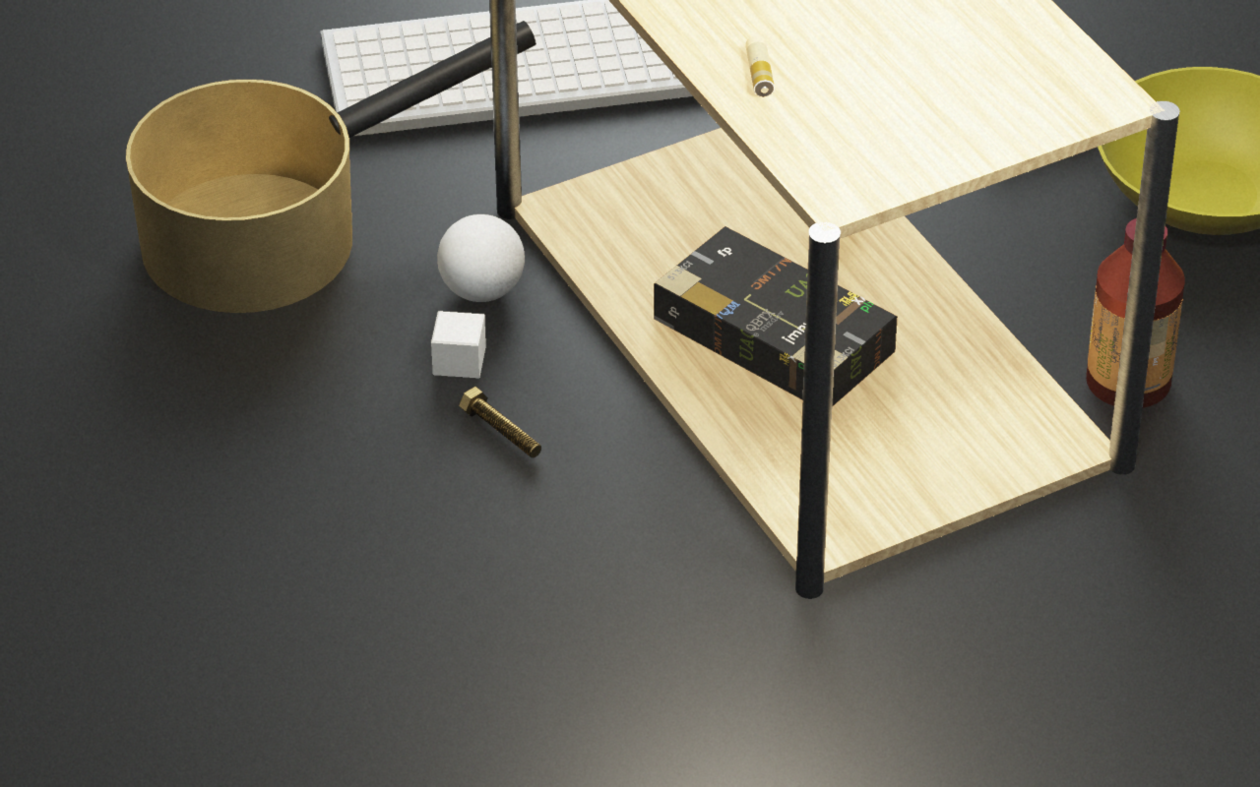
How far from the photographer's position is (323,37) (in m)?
3.04

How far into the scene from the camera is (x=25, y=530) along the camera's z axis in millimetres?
2638

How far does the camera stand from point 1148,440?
106.37 inches

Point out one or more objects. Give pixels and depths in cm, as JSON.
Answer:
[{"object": "bowl", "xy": [1202, 151], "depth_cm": 293.8}, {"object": "battery", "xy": [760, 66], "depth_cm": 247.1}]

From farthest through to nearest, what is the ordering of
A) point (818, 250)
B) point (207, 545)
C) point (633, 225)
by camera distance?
point (633, 225) → point (207, 545) → point (818, 250)

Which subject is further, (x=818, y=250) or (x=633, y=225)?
(x=633, y=225)

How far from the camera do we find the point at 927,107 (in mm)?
2460

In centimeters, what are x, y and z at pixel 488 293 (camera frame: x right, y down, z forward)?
(-10.7, -7.6, 278.6)

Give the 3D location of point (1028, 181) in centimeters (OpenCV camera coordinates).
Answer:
(31.7, -16.9, 292.0)

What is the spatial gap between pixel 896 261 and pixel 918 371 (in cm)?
12.6

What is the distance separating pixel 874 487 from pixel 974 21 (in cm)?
35.2

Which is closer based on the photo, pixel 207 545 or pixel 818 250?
pixel 818 250

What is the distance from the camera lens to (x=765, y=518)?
8.623ft

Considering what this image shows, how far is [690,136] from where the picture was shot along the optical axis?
9.723 ft

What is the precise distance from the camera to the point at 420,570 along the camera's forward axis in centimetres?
260.7

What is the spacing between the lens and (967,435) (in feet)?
8.83

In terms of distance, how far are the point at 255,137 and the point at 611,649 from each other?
589 mm

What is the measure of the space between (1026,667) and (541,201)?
0.60 meters
